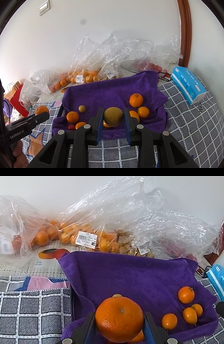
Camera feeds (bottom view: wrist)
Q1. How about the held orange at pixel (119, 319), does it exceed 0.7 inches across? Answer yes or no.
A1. yes

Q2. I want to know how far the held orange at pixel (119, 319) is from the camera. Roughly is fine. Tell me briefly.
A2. The held orange at pixel (119, 319) lies at roughly 4 inches from the camera.

